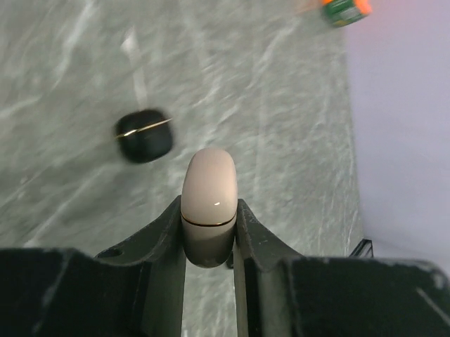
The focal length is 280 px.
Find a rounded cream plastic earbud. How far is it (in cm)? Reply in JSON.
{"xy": [209, 186], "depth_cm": 11.5}
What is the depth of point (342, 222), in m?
0.617
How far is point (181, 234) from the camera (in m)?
0.111
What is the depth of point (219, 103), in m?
0.336
